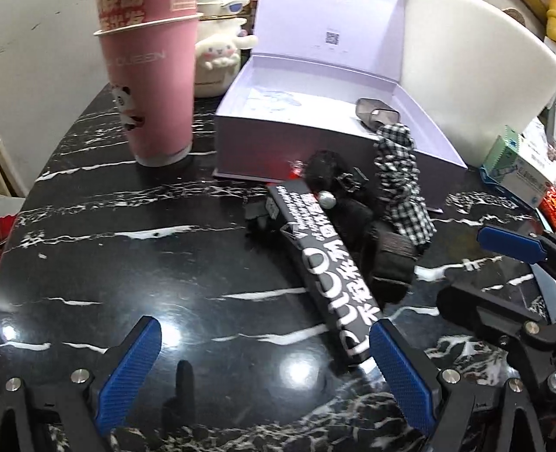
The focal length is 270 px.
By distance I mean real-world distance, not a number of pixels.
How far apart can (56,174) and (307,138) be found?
25.9 centimetres

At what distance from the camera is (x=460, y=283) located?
9.8cm

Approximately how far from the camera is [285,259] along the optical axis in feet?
0.584

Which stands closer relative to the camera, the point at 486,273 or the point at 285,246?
the point at 285,246

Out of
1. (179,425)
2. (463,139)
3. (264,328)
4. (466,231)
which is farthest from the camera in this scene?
(463,139)

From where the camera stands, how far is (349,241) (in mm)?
173

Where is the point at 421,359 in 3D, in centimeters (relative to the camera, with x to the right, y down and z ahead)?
(5.1, 4.6, 7.6)

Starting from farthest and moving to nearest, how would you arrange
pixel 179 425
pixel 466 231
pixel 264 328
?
1. pixel 466 231
2. pixel 264 328
3. pixel 179 425

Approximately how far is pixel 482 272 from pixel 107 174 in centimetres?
36.7

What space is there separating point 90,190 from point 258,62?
0.927ft

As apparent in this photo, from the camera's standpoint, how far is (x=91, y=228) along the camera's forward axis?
0.173 meters

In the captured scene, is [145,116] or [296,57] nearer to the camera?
[145,116]

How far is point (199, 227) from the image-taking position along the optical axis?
0.187 meters

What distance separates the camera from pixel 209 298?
15.2cm

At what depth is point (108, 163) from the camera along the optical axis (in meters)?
0.227

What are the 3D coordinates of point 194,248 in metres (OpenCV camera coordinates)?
(-0.057, 0.015, 0.175)

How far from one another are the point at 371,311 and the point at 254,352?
0.224 ft

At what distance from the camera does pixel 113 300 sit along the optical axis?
0.140 m

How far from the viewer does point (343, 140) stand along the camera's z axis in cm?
19.3

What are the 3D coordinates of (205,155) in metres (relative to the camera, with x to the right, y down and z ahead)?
(-0.068, -0.068, 0.245)

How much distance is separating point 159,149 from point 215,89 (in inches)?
6.30

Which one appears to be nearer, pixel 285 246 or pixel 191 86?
pixel 285 246

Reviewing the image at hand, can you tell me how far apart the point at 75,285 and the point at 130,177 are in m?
0.113
